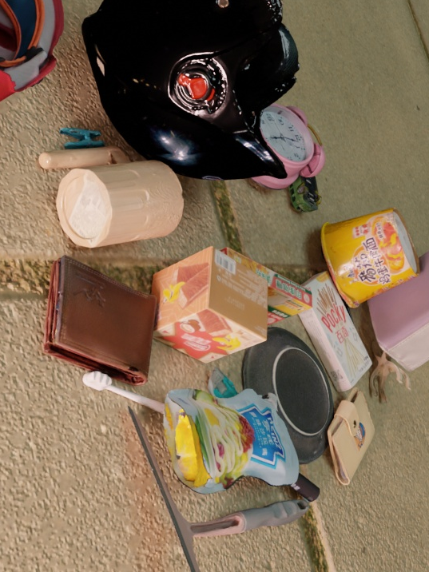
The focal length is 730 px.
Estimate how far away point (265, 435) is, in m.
0.846
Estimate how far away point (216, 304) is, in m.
0.756
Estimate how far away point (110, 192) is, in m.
0.716
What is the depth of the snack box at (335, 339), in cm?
103.9
